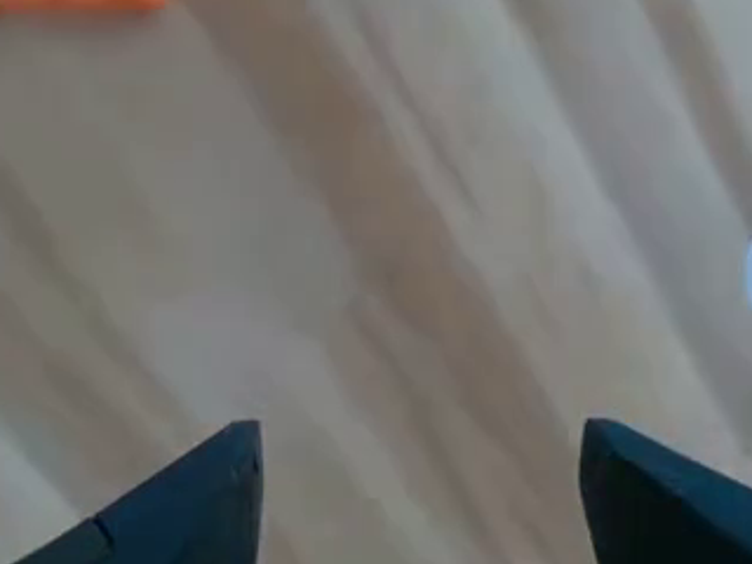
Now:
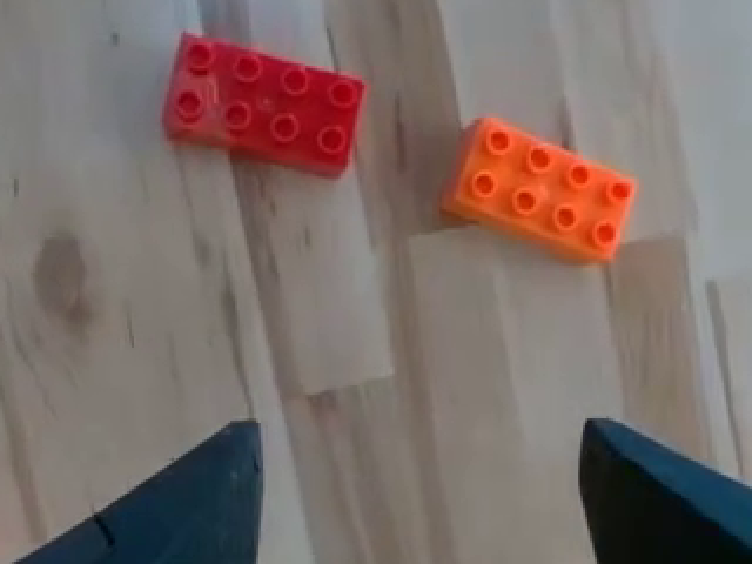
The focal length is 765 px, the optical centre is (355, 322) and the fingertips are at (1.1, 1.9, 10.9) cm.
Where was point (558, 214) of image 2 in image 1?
out of view
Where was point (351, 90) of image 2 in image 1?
out of view
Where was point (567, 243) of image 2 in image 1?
[88, 0]
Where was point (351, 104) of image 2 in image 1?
out of view
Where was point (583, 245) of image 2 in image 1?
out of view
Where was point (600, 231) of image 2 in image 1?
out of view
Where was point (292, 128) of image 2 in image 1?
out of view
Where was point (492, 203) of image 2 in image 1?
out of view
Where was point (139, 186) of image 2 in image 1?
out of view
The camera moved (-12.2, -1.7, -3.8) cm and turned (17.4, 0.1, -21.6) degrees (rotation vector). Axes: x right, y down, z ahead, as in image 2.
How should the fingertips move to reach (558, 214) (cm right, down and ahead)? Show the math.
Match in image 1: out of view, so can't triangulate
Depth ≈ 27.2 cm
Right of the camera = (x − centre x) × depth ÷ focal length = (558 − 355) × 27.2 ÷ 765 = 7.2 cm
Down from the camera = (y − centre y) × depth ÷ focal length = (214 − 322) × 27.2 ÷ 765 = -3.8 cm
Offset = (right, down, depth) − fingertips = (7.2, -3.8, 27.2) − (1.1, 1.9, 10.9) = (6.1, -5.7, 16.3) cm
Between the fingers? no
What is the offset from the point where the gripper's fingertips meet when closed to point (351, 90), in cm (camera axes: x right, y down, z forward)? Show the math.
Match in image 1: out of view, so can't triangulate
Depth ≈ 25.5 cm
Right of the camera = (x − centre x) × depth ÷ focal length = (351 − 355) × 25.5 ÷ 765 = -0.1 cm
Down from the camera = (y − centre y) × depth ÷ focal length = (90 − 322) × 25.5 ÷ 765 = -7.7 cm
Offset = (right, down, depth) − fingertips = (-0.1, -7.7, 25.5) − (1.1, 1.9, 10.9) = (-1.2, -9.6, 14.6) cm
Between the fingers? no
